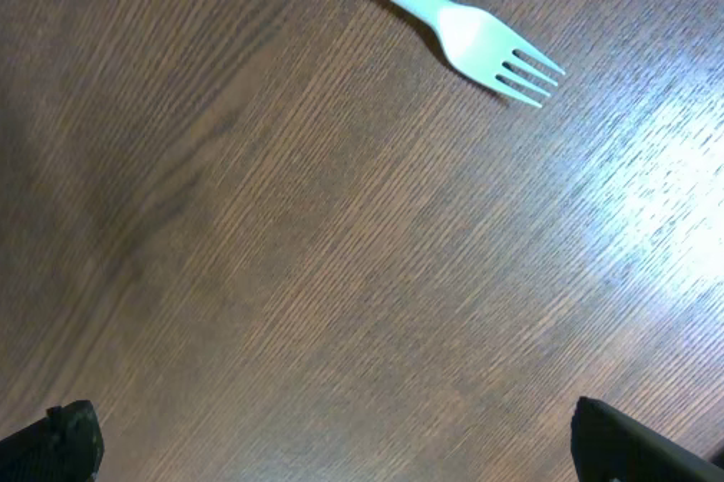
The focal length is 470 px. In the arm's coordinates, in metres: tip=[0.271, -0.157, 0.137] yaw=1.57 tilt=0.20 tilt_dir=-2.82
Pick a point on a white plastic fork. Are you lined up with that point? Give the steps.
White plastic fork: pixel (482, 45)
Where the gripper would land: (344, 256)
Gap right in the image ≈ 0.060 m
Gap up in the image ≈ 0.099 m
Image right, in the arm's axes = (cos(yaw), sin(yaw)) = (cos(1.57), sin(1.57)) = (0.001, 1.000)
Image up, in the arm's axes = (-sin(yaw), cos(yaw)) = (-1.000, 0.001)
Move = gap right × image right + gap up × image up = 0.060 × (0.001, 1.000) + 0.099 × (-1.000, 0.001) = (-0.099, 0.060) m
Target = tip + move = (0.271, -0.157) + (-0.099, 0.060) = (0.172, -0.097) m
Length of the move = √((-0.099)² + 0.060²) = 0.116 m
Lined up (within 0.02 m)? 0.116 ≥ 0.02, so no
